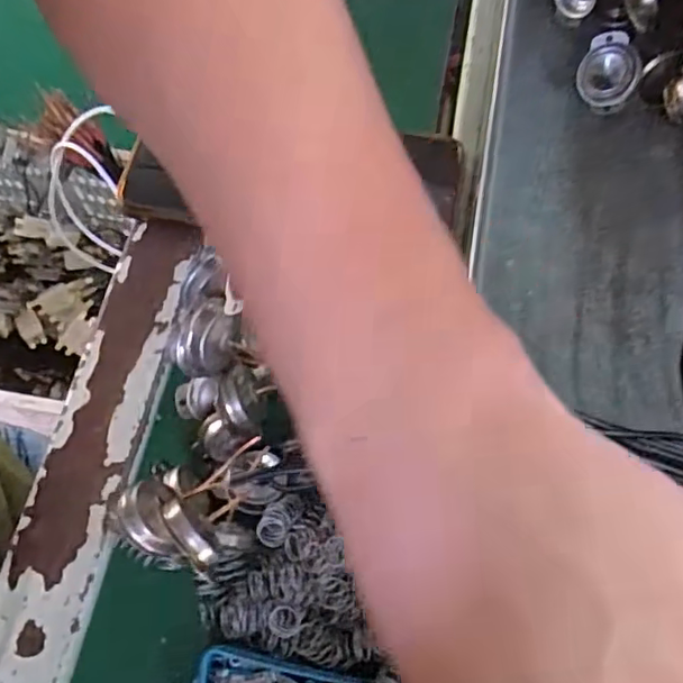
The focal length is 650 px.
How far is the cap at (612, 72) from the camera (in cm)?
31.7
